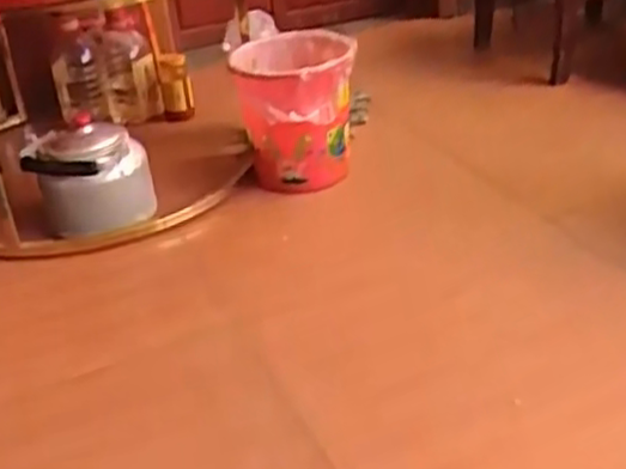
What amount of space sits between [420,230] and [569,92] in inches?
31.16

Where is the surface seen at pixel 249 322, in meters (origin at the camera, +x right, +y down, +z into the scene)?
(-0.098, 0.135, 1.278)

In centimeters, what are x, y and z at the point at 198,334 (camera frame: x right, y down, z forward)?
(-17.9, 15.6, 128.8)

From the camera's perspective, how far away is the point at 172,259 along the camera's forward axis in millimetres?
1433

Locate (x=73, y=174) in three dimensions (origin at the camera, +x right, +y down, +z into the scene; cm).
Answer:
(-42.7, -10.8, 146.8)

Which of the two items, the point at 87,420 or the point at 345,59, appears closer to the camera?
the point at 87,420

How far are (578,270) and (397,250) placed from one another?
26.9 cm

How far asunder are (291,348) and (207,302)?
183mm

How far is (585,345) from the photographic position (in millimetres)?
1132

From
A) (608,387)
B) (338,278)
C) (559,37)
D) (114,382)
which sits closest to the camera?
(608,387)

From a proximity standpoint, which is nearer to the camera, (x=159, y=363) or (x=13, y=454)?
(x=13, y=454)

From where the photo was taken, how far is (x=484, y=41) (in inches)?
87.12

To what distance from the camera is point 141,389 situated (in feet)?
3.82

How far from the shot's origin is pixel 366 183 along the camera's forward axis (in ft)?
4.83

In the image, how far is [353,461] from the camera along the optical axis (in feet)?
3.43

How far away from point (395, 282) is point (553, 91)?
35.96 inches

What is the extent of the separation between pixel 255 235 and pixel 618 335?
602mm

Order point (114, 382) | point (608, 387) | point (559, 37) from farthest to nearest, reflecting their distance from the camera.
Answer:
point (559, 37)
point (114, 382)
point (608, 387)

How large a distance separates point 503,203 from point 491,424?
0.44 metres

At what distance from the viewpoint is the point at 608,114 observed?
1.82m

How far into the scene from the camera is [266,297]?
51.04 inches

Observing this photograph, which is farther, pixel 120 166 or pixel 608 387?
pixel 120 166

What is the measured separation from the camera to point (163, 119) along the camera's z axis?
2084 mm
